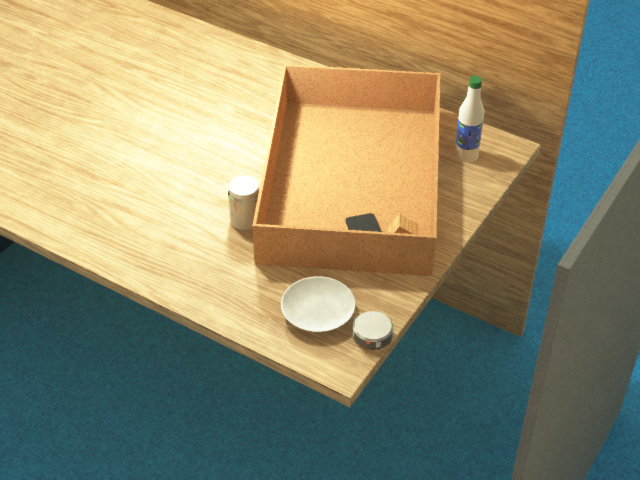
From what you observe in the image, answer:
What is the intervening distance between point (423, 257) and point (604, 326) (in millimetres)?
419

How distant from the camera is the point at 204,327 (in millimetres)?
2404

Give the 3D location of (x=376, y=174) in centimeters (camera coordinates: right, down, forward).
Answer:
(13.8, -16.0, 275.4)

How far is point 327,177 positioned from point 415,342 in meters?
0.931

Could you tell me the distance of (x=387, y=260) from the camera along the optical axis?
2490 millimetres

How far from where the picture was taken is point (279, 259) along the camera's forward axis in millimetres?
2519

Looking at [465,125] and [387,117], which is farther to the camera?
[387,117]

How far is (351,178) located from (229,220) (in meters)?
0.324

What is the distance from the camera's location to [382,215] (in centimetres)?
264.9

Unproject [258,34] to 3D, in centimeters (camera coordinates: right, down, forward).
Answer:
(-18.2, -60.7, 332.5)

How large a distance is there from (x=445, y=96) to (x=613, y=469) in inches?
45.21

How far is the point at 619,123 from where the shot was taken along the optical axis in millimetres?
4279

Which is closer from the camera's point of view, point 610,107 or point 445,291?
point 445,291

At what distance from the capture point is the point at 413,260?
2483mm

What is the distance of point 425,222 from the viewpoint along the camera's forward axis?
8.637 feet

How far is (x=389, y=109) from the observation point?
2.938 metres

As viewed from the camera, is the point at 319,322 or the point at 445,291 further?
the point at 445,291
